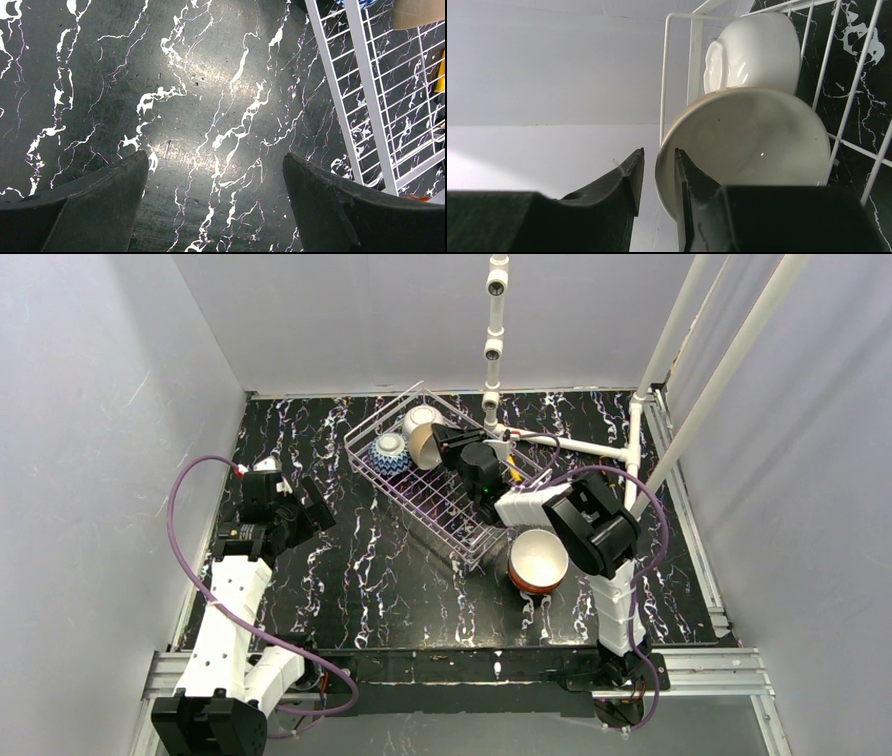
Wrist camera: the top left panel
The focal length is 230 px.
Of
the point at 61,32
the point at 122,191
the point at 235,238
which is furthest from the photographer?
the point at 235,238

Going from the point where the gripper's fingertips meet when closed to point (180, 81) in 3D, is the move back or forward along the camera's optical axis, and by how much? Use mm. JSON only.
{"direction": "forward", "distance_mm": 131}

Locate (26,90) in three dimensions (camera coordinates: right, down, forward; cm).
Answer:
(-20.1, -4.0, 23.4)

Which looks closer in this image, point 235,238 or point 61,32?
point 61,32

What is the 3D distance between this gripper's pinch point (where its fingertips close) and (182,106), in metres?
0.150

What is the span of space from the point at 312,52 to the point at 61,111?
331 mm

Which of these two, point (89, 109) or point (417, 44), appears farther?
point (417, 44)

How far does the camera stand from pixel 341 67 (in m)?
0.347

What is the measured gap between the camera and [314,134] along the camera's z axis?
1.174 ft

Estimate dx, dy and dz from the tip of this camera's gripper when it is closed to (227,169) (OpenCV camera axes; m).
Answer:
(0.015, 0.040, 0.174)

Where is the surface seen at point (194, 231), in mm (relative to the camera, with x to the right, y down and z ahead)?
(-34, 150, 327)

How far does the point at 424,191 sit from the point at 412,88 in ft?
0.764

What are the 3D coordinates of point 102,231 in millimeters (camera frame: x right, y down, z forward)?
(-47, 42, 91)

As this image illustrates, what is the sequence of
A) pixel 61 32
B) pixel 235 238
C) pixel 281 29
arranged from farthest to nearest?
1. pixel 235 238
2. pixel 281 29
3. pixel 61 32

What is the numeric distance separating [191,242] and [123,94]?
22.7 centimetres

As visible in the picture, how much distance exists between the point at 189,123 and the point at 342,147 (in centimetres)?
26.3

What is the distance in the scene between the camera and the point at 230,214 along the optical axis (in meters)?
0.340

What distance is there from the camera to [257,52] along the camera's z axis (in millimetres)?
302

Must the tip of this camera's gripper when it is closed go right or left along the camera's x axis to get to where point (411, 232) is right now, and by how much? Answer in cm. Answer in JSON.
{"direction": "right", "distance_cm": 4.7}

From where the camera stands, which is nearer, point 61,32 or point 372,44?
point 61,32

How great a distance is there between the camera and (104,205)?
0.302ft

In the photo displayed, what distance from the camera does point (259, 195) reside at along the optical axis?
348 mm

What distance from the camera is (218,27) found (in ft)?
0.920

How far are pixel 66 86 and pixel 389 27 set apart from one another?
18.54 inches

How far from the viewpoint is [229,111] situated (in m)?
0.307

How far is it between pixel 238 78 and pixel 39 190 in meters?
0.273

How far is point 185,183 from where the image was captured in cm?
30.8
